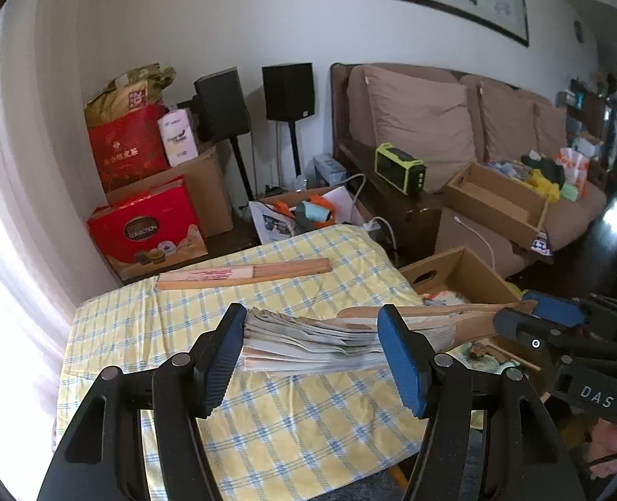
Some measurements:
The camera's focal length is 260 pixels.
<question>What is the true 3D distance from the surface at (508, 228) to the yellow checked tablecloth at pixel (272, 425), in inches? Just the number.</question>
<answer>33.5</answer>
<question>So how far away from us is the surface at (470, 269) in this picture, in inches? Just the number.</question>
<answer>20.9</answer>
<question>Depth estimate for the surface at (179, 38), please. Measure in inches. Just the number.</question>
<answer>26.4</answer>
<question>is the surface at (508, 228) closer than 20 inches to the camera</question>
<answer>No.</answer>
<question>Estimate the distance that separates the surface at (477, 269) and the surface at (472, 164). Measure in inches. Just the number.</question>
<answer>23.0</answer>
